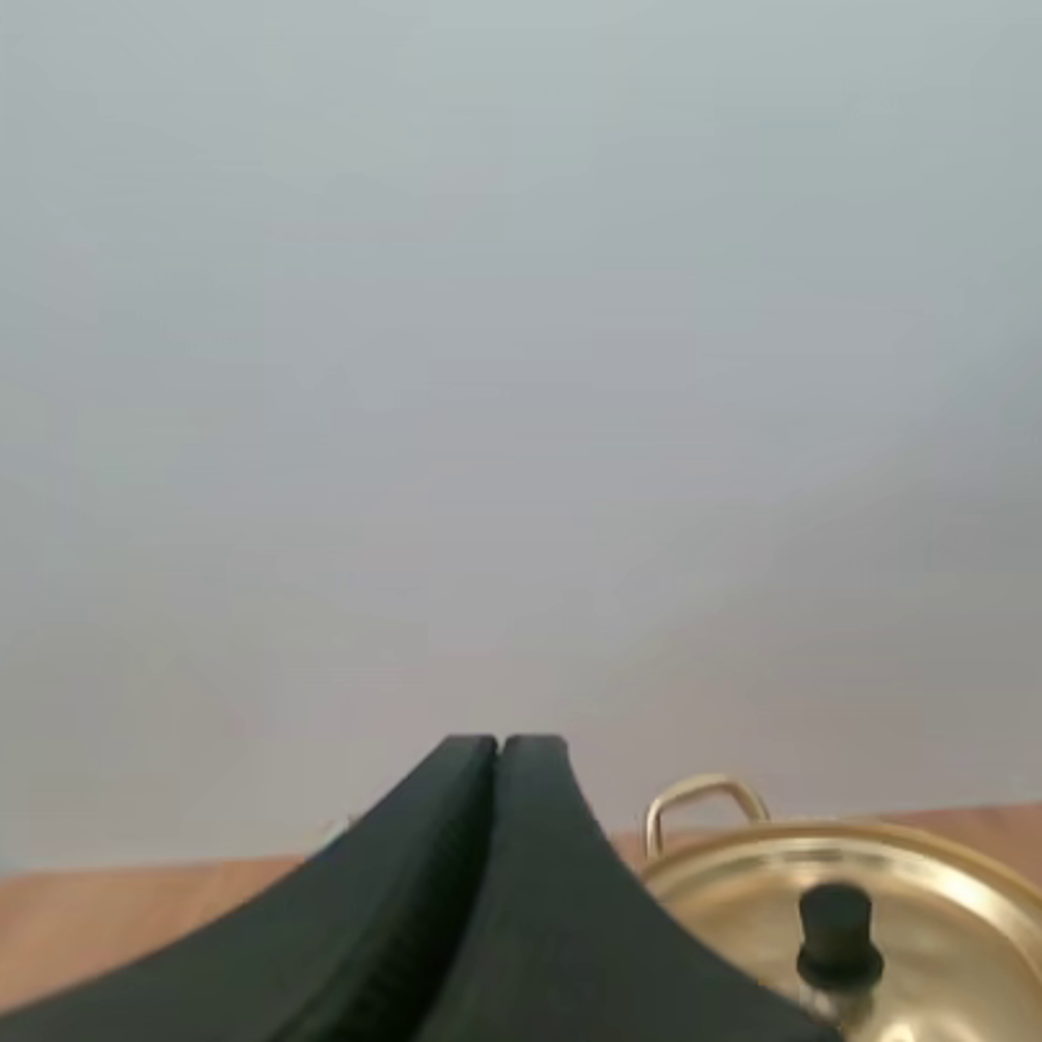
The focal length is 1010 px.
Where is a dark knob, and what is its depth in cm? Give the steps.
Location: (836, 911)
Edge pixels: (840, 883), (840, 986)
Span in pixels = 986 - 883 = 103 px
Real span: about 3.1 cm
Distance from the camera = focal length * real span / span in pixels = 1010 * 3.1 / 103 = 30.4 cm
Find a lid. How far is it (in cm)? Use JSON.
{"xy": [973, 1007], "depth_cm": 30.5}
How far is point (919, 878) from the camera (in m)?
0.372
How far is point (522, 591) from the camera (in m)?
0.492
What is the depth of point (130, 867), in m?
0.536
